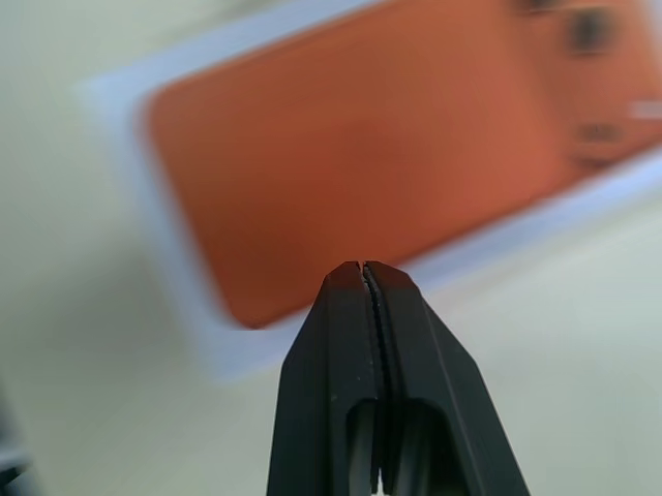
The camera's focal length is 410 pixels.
Q: Report the depth value at the spot at (401,323).
A: 68 millimetres.
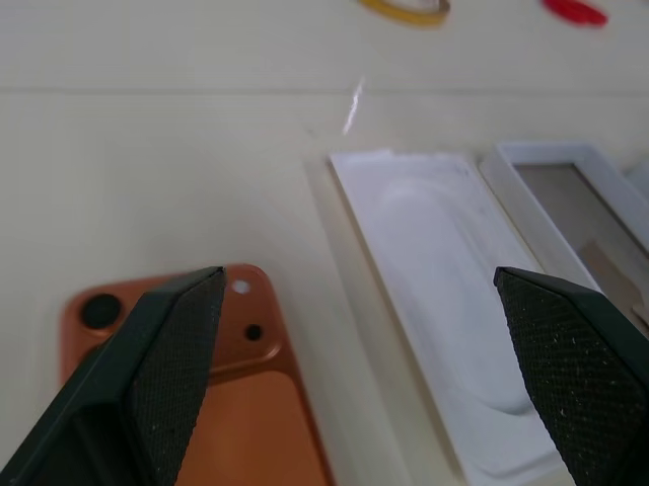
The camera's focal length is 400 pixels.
Q: Report the depth value at the spot at (394,341).
A: 181 millimetres.
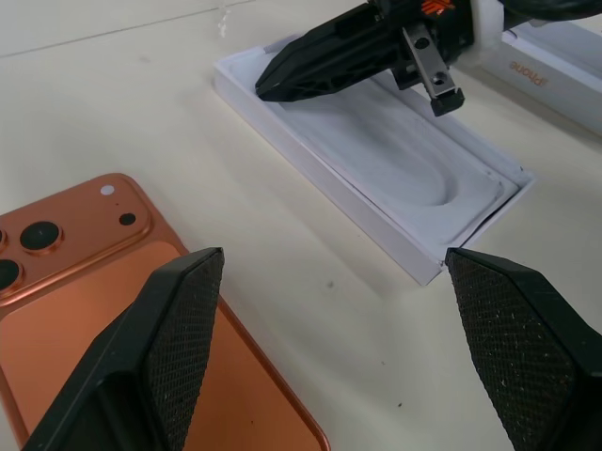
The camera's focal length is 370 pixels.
Q: Report the depth value at the spot at (356,394).
A: 150 millimetres.
